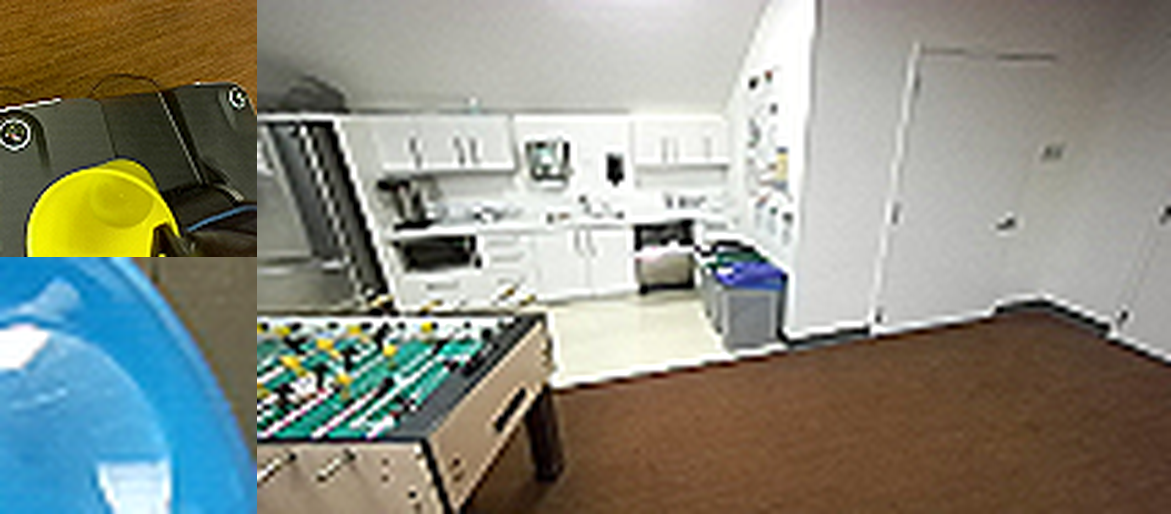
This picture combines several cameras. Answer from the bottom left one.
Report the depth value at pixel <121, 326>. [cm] About 15.0 centimetres from the camera.
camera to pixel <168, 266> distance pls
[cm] 47.2 centimetres, roughly.
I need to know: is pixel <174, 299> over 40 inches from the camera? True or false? false
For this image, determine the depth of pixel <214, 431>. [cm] That's 12.3 centimetres.
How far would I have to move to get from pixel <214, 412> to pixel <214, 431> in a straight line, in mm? I'd say 6 millimetres.
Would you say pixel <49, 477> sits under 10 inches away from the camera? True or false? true
